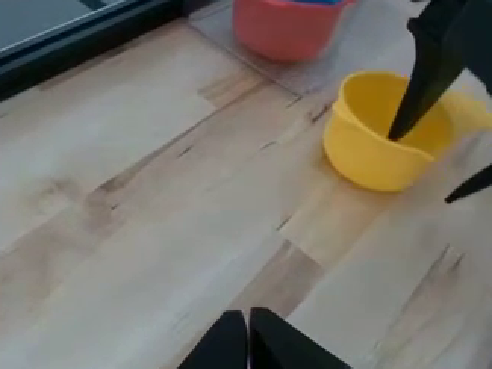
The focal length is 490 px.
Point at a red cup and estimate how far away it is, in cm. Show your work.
Position in the image: (283, 27)
Opposite edges: (233, 16), (333, 28)
Apparent size = sqrt((333 - 233)^2 + (28 - 16)^2) = 101 px
Actual size ≈ 7.5 cm
Depth = focal length * actual size / apparent size = 490 * 7.5 / 101 = 36.4 cm
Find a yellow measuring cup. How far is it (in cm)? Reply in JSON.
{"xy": [382, 164], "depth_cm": 29.5}
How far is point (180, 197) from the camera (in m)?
0.296
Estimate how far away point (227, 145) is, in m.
0.326
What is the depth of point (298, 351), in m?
0.081
